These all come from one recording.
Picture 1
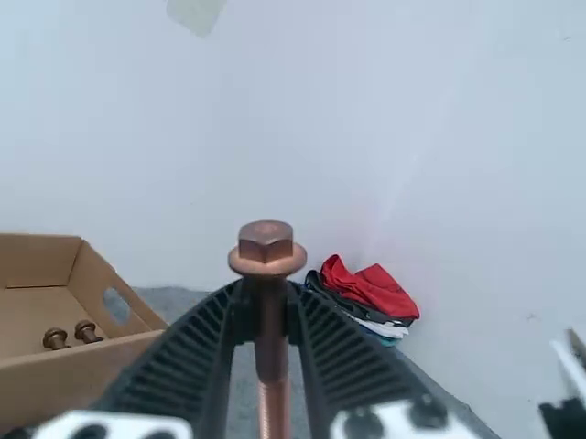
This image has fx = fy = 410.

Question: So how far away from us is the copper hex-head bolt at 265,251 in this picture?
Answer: 11 centimeters

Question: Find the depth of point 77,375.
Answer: 32 centimeters

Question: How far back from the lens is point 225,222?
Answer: 62 centimeters

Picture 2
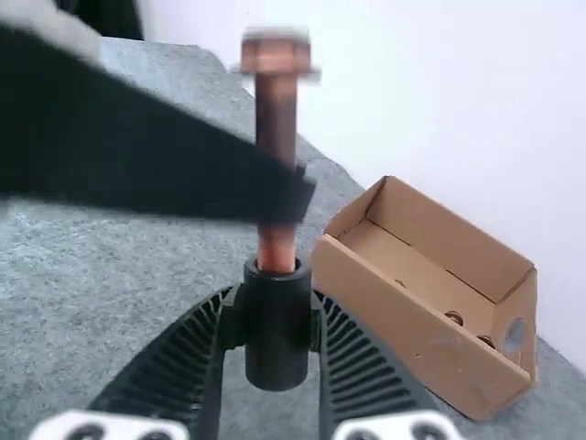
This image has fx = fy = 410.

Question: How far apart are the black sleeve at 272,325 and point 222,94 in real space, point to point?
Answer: 59 centimeters

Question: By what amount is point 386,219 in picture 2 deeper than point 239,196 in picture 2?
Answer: 41 centimeters

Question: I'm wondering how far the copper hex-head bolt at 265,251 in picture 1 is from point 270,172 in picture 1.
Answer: 53 centimeters

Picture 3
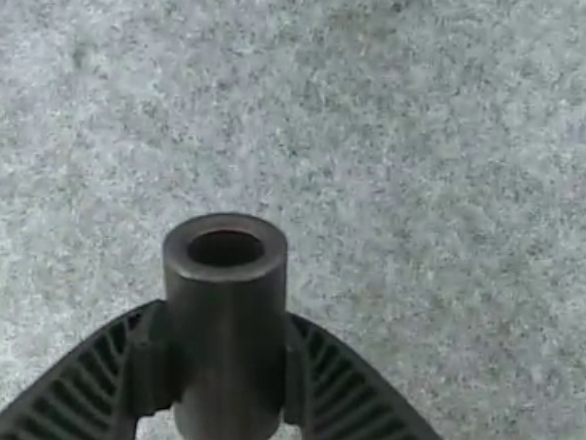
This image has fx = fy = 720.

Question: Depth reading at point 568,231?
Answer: 23 centimeters

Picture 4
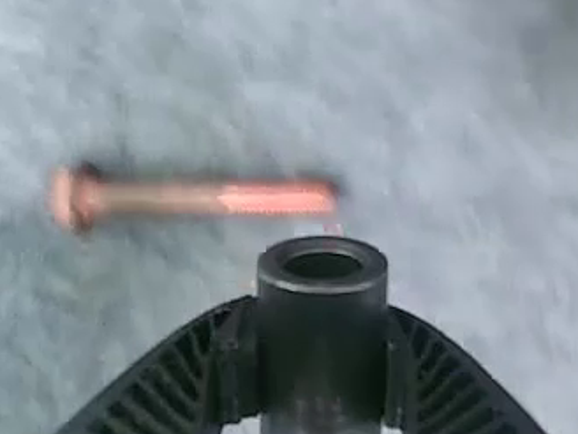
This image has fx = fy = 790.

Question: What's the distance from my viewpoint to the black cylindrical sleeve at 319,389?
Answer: 12 centimeters

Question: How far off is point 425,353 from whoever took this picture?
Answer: 12 centimeters

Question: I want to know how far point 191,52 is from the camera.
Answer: 21 centimeters

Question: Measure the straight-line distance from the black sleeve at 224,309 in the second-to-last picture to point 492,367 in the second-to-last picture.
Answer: 14 centimeters

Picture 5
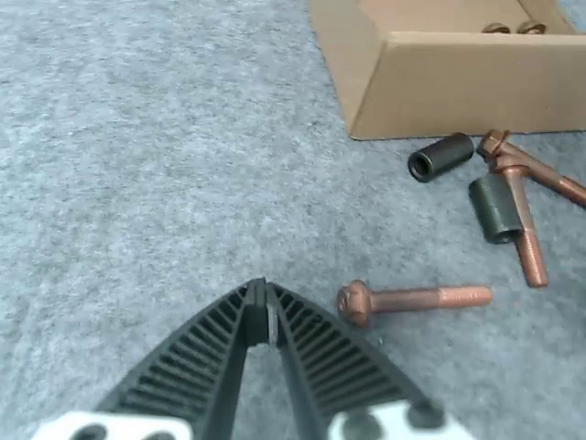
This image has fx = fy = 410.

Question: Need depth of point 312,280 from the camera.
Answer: 19 centimeters

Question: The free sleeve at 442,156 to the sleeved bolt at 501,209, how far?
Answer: 4 centimeters

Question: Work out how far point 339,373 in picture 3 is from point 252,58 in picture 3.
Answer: 15 centimeters

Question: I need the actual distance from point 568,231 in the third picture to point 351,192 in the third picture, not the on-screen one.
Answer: 7 centimeters

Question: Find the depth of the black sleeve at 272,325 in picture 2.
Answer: 12 centimeters

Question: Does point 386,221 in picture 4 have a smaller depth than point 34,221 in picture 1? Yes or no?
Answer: yes

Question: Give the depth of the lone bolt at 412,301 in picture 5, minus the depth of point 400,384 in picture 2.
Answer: 10 centimeters

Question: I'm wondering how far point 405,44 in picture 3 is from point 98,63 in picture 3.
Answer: 10 centimeters

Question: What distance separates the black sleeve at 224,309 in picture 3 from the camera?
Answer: 11 centimeters

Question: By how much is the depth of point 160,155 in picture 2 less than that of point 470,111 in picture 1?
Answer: 65 centimeters

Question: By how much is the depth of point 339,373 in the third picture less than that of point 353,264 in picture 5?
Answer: 8 centimeters

